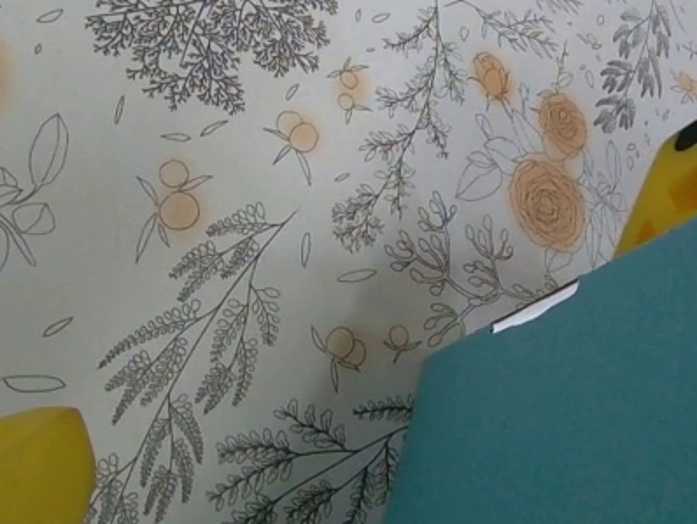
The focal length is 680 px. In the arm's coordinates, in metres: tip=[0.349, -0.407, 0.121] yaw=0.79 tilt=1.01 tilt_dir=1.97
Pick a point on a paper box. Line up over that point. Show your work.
Paper box: pixel (591, 454)
Where the gripper would land: (221, 469)
Gap right in the image ≈ 0.034 m
Gap up in the image ≈ -0.002 m
Image right, in the arm's axes = (cos(yaw), sin(yaw)) = (cos(0.79), sin(0.79)) = (0.704, 0.710)
Image up, in the arm's axes = (-sin(yaw), cos(yaw)) = (-0.710, 0.704)
Move = gap right * image right + gap up * image up = 0.034 * (0.704, 0.710) + (-0.002) * (-0.710, 0.704) = (0.025, 0.023) m
New position = tip + move = (0.349, -0.407) + (0.025, 0.023) = (0.374, -0.384) m
Distance to move = sqrt(0.025^2 + 0.023^2) = 0.034 m
Lined up before the move (within 0.02 m)? 0.034 >= 0.02, so no
